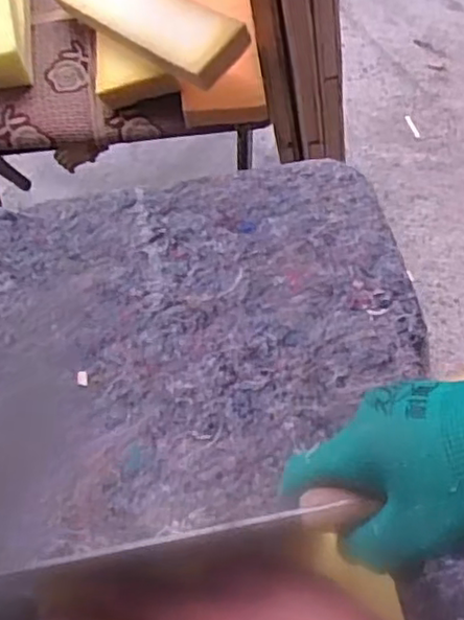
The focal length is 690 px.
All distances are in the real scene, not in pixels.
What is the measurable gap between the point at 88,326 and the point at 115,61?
0.451 metres

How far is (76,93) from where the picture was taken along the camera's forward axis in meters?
0.893

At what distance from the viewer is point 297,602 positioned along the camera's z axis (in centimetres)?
38.7

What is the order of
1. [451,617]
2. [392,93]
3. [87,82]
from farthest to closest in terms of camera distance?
1. [392,93]
2. [87,82]
3. [451,617]

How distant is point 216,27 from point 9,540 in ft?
1.847

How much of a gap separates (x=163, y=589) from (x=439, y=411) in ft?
0.641

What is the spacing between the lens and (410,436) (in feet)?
1.054

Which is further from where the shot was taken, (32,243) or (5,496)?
(32,243)

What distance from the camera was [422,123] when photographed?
56.75 inches

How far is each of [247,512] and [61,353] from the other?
0.174m

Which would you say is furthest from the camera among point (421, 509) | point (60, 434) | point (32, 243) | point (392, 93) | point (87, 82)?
point (392, 93)

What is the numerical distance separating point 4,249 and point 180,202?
0.470 feet

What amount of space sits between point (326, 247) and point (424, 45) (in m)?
1.188

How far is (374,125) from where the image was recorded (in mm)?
1431

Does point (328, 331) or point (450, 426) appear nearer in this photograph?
point (450, 426)

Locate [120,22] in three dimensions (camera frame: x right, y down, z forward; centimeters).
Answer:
(-13.7, -35.4, 83.6)

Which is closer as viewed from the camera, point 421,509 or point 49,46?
point 421,509

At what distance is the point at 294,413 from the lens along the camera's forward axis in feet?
1.624

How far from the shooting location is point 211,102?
0.834 metres

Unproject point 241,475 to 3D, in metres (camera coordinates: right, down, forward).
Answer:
(0.007, 0.112, 0.474)

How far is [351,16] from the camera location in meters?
1.597

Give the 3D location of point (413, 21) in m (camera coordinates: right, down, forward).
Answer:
(0.428, -0.682, 1.570)

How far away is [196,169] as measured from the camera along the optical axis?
1.365 metres
